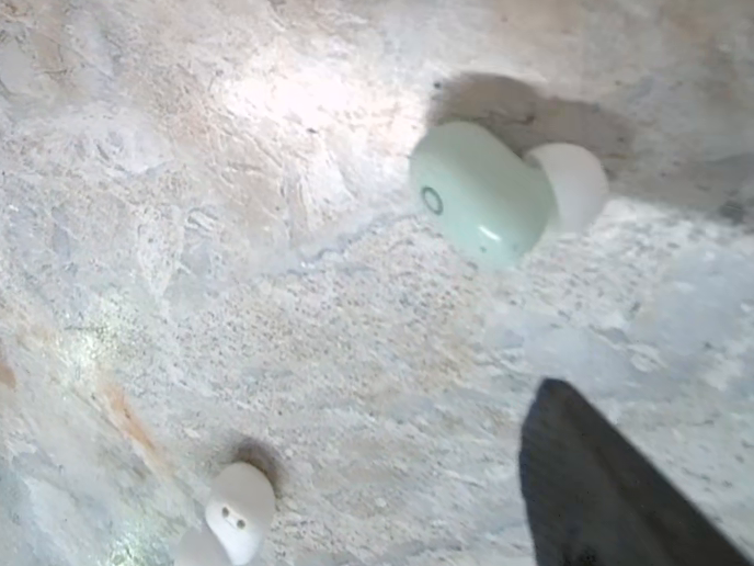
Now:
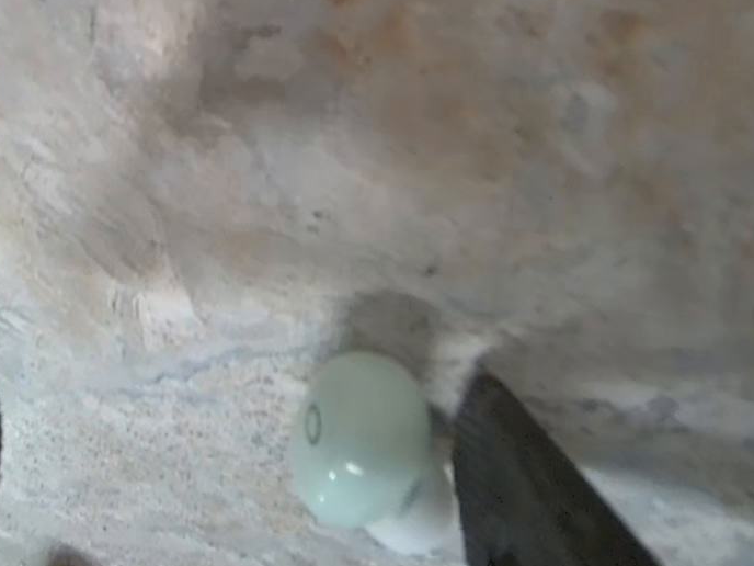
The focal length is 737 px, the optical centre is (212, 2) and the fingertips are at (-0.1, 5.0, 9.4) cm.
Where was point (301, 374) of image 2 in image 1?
[436, 231]
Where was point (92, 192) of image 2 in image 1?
[262, 94]
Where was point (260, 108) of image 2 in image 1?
[387, 2]
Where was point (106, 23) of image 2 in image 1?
out of view
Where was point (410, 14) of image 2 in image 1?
out of view
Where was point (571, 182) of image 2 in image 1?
[628, 25]
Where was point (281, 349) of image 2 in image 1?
[417, 210]
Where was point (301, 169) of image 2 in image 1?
[421, 48]
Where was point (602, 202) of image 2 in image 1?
[654, 37]
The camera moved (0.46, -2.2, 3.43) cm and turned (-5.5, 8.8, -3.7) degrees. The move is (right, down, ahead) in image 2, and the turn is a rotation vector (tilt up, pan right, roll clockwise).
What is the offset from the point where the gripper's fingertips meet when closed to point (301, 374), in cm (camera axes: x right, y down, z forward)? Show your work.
Same point in image 1: (436, 231)
Lens distortion: small
With the camera's turn undone = (436, 231) rotated by (5.5, -8.8, 3.7) degrees = (301, 159)
Shift in y = 159 − 374 = -215 px
Pixels from centre = 159 − 2 = 157 px
Depth = (focal length × move down − pixels from centre × move ahead) ÷ shift = (737 × (-2.2) − 157 × 3.43) ÷ (-215) = (-1621.4 − 538.51) ÷ (-215) = -2159.91 ÷ (-215) = 10.0 cm
Right of the camera ≈ 1.2 cm
Down from the camera ≈ 4.7 cm
From the fingertips = (right, down, depth) − fingertips = (1.2, 4.7, 10.0) − (-0.1, 5.0, 9.4) = (1.3, -0.3, 0.6) cm
Would the fingertips close on that exact spot? maybe
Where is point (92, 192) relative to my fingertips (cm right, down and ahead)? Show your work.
Same point in image 1: (262, 94)
Lens distortion: small
With the camera's turn undone = (262, 94) rotated by (5.5, -8.8, 3.7) degrees = (145, 22)
Shift in y = 22 − 192 = -170 px
Pixels from centre = 22 − 2 = 20 px
Depth = (focal length × move down − pixels from centre × move ahead) ÷ shift = (737 × (-2.2) − 20 × 3.43) ÷ (-170) = (-1621.4 − 68.6) ÷ (-170) = -1690 ÷ (-170) = 9.9 cm
Right of the camera ≈ -1.6 cm
Down from the camera ≈ 2.4 cm
From the fingertips = (right, down, depth) − fingertips = (-1.6, 2.4, 9.9) − (-0.1, 5.0, 9.4) = (-1.5, -2.6, 0.5) cm
Would the fingertips close on that exact spot? no
